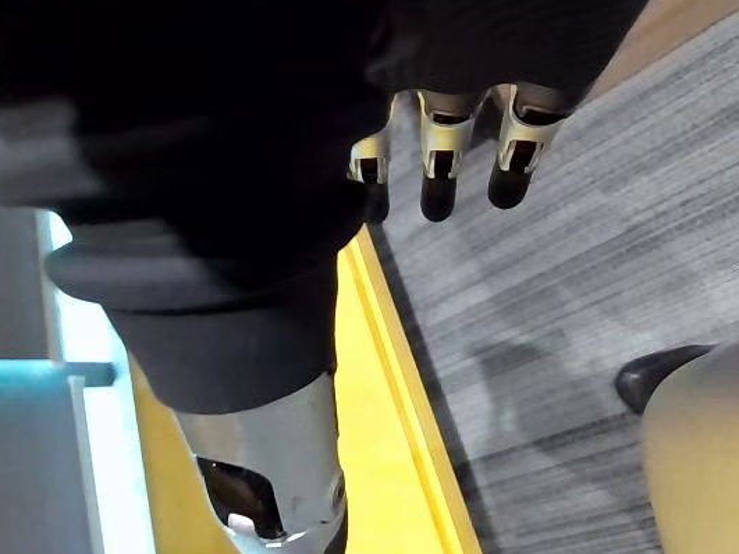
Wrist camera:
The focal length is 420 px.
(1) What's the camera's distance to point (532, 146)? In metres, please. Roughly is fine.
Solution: ~0.13 m
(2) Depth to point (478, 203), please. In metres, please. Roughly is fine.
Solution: ~0.69 m
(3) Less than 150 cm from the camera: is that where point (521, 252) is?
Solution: Yes
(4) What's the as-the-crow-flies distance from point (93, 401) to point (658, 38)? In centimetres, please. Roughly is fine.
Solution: ~119 cm
